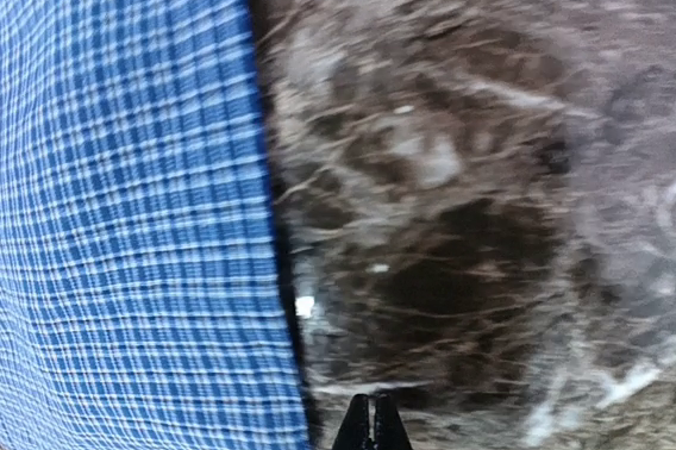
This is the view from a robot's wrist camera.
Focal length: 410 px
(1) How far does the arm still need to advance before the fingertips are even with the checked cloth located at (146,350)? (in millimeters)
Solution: 9
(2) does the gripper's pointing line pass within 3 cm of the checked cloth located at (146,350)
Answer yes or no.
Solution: No
